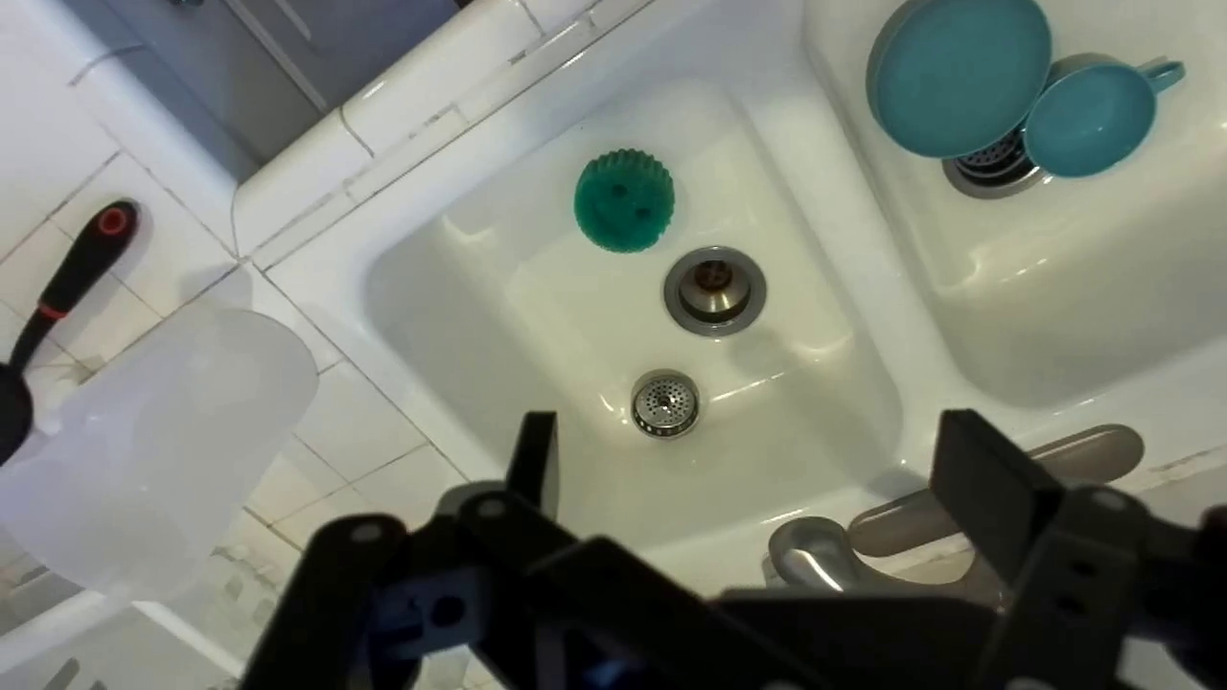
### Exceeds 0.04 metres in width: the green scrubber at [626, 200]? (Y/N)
Y.

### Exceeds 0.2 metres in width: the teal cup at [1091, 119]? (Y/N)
N.

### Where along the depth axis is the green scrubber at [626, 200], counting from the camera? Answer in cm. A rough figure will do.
69

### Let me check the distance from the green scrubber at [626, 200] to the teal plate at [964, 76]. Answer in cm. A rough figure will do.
32

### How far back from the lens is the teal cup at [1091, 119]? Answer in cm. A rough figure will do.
62

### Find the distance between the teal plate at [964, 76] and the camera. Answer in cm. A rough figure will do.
61

